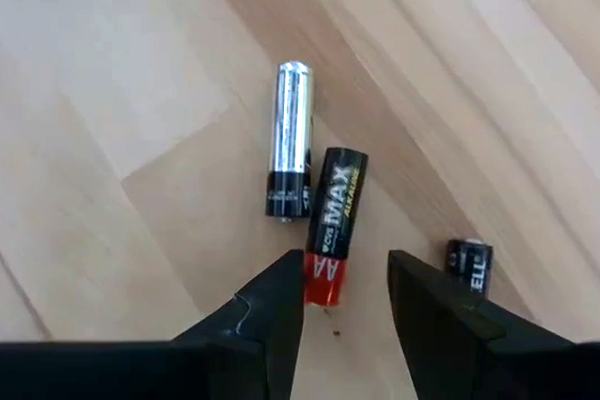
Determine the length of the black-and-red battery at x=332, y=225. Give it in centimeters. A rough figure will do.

approximately 5 centimeters

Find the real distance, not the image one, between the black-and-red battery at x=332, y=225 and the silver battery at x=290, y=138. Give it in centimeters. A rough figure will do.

approximately 3 centimeters

